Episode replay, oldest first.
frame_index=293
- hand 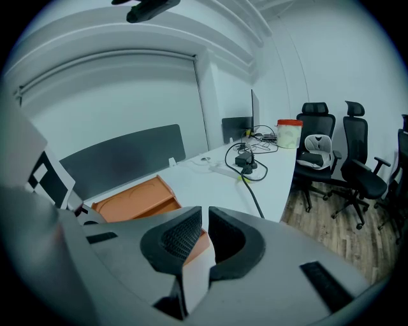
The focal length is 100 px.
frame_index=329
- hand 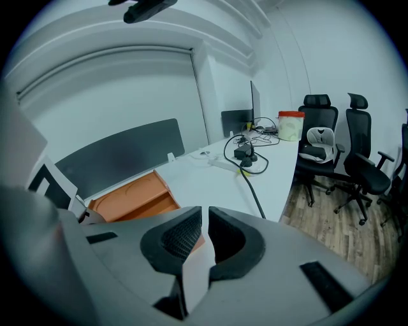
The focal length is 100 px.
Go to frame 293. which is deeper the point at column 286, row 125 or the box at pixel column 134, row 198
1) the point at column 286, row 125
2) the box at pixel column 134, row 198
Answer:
1) the point at column 286, row 125
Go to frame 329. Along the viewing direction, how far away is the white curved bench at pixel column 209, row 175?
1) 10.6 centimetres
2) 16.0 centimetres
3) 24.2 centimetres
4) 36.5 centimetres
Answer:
4) 36.5 centimetres
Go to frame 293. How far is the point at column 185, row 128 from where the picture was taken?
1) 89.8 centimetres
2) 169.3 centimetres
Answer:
1) 89.8 centimetres
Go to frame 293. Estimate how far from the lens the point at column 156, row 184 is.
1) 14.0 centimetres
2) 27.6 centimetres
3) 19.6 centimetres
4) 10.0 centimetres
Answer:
2) 27.6 centimetres
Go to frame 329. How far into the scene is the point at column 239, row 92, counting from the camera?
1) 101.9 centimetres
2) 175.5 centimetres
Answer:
1) 101.9 centimetres
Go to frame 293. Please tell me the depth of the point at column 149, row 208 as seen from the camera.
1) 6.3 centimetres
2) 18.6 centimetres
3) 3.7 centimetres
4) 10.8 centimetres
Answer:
2) 18.6 centimetres
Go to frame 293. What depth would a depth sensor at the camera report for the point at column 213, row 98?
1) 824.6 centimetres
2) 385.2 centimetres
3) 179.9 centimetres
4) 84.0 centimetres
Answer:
4) 84.0 centimetres
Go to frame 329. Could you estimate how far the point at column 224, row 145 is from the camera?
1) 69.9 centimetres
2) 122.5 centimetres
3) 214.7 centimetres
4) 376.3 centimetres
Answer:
1) 69.9 centimetres
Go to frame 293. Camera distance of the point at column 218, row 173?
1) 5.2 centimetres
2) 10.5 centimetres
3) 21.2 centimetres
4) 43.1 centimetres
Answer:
4) 43.1 centimetres
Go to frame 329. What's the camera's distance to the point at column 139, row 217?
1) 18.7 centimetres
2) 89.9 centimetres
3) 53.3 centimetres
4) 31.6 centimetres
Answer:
1) 18.7 centimetres
